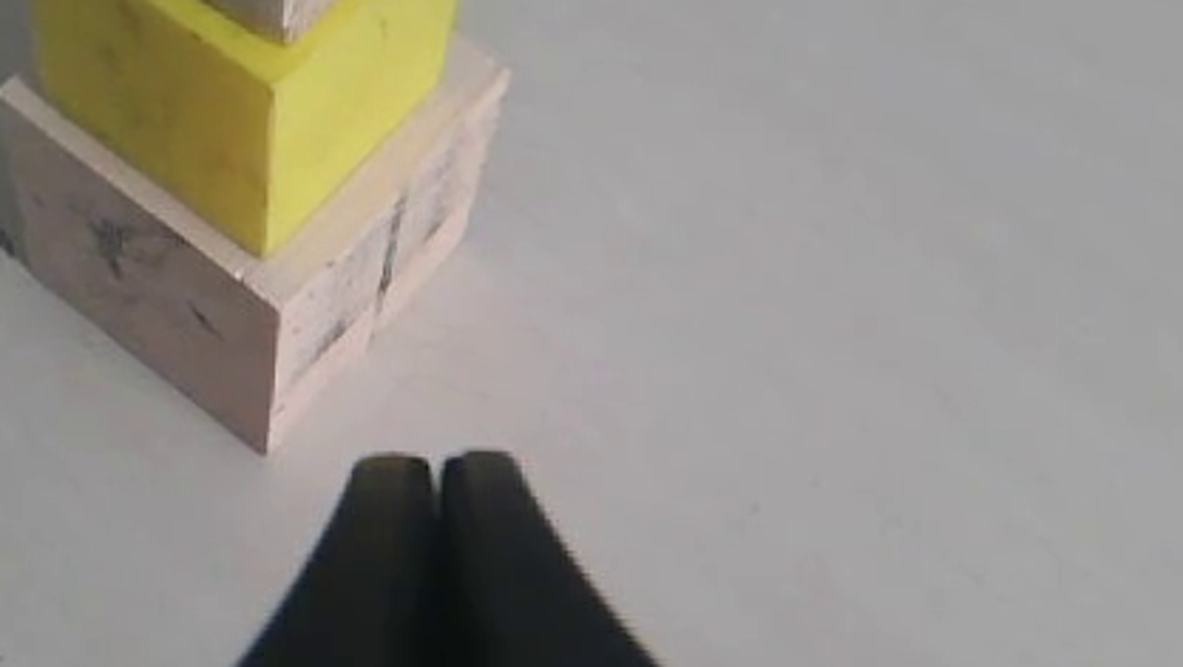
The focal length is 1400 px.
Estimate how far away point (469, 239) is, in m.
0.379
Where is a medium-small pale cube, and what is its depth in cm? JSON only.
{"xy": [242, 330], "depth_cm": 29.2}
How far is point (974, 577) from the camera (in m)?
0.343
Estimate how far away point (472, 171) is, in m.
0.337
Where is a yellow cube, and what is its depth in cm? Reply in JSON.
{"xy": [248, 126], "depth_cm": 24.3}
